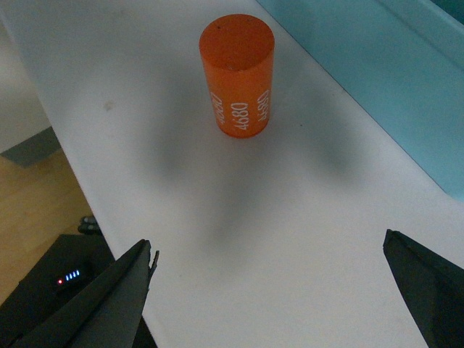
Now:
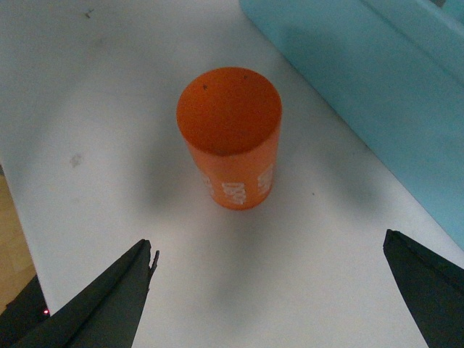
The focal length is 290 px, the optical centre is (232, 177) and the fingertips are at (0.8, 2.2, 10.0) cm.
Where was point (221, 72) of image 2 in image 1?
[231, 17]
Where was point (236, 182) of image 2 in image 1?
[241, 102]
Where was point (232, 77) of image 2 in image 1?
[238, 20]
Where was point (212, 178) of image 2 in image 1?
[223, 98]
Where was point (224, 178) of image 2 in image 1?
[232, 97]
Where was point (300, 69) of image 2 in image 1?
[288, 30]
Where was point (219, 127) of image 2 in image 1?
[229, 53]
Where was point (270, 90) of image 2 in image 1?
[265, 28]
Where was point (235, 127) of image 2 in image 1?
[241, 51]
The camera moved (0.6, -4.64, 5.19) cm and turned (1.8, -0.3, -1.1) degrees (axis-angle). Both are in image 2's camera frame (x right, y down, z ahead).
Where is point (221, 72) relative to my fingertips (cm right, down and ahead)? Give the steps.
Same point in image 1: (231, 17)
Lens distortion: too large to triangulate
Estimated depth ≈ 12.8 cm
Right of the camera = (x - centre x) × depth / focal length = (221 - 232) × 12.8 / 290 = -0.5 cm
Down from the camera = (y - centre y) × depth / focal length = (72 - 177) × 12.8 / 290 = -4.6 cm
Offset = (right, down, depth) - fingertips = (-0.5, -4.6, 12.8) - (0.8, 2.2, 10.0) = (-1.3, -6.8, 2.8) cm
Between the fingers? no
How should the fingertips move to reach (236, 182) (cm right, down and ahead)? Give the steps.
Same point in image 1: (241, 102)
Lens distortion: small
With the camera's turn undone = (241, 102) rotated by (-1.8, 0.3, 1.1) degrees = (244, 112)
Disparity in y = 112 - 182 = -70 px
Pixels from centre = 112 - 177 = -65 px
Depth = (focal length × move down - pixels from centre × move ahead) / disparity = (290 × (-4.64) - (-65) × 5.19) / (-70) = (-1345.6 - (-337.35)) / (-70) = -1008.25 / (-70) = 14.4 cm
Right of the camera = (x - centre x) × depth / focal length = (236 - 232) × 14.4 / 290 = 0.2 cm
Down from the camera = (y - centre y) × depth / focal length = (182 - 177) × 14.4 / 290 = 0.2 cm
Offset = (right, down, depth) - fingertips = (0.2, 0.2, 14.4) - (0.8, 2.2, 10.0) = (-0.6, -2.0, 4.4) cm
Between the fingers? no
